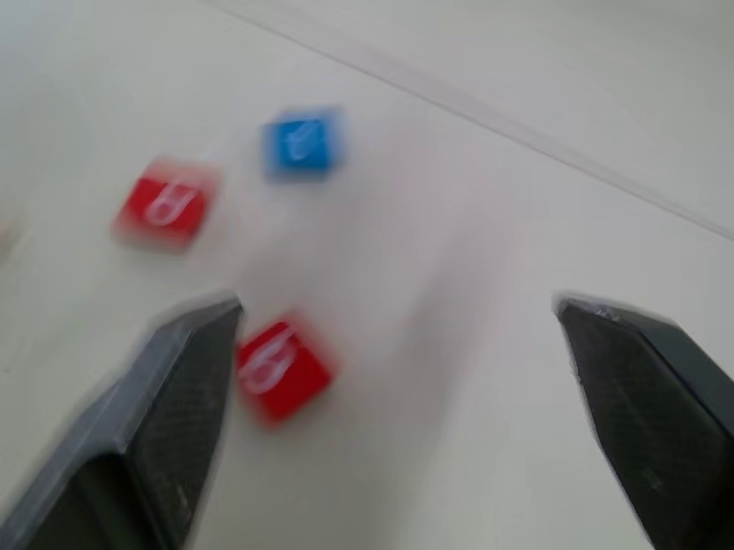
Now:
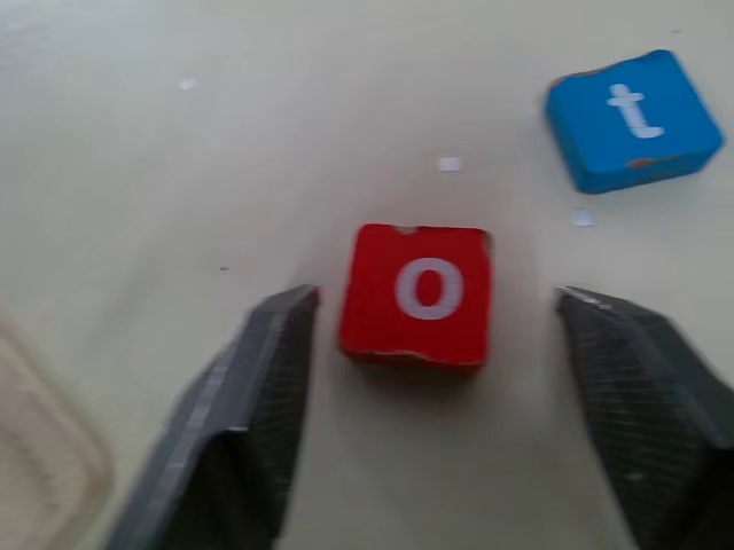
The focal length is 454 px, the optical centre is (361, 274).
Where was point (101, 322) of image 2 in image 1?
out of view
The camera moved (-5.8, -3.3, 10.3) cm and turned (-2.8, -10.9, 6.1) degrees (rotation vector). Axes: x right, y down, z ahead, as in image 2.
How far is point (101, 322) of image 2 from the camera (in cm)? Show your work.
In image 1: out of view, so can't triangulate
Depth by eye ≈ 11.1 cm
